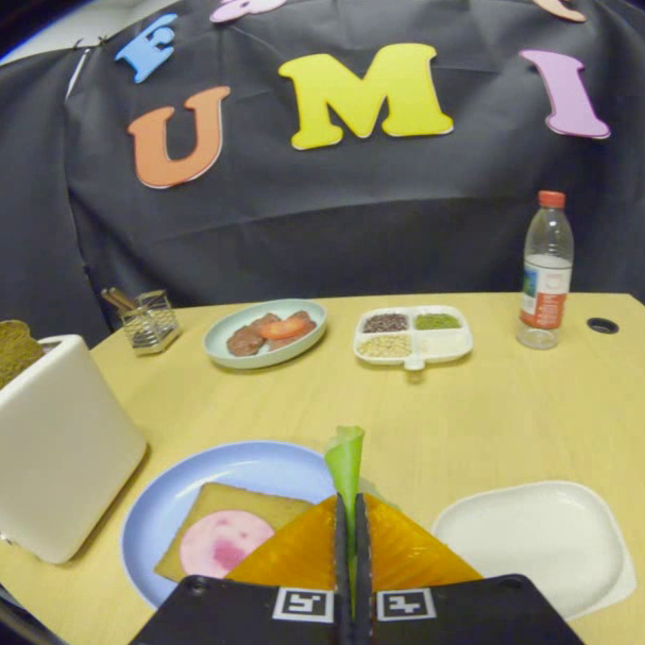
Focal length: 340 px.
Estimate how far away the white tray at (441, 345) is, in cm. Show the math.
Actual size ≈ 16.4 cm
Opposite edges: (352, 341), (470, 335)
Size in the image = √((470 − 352)² + (341 − 335)²) = 118 px
Distance from the camera = focal length × actual size / size in the image = 340 × 16.4 / 118 = 47.3 cm
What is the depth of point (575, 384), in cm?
34.9
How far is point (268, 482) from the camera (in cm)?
26.2
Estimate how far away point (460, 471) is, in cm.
27.1
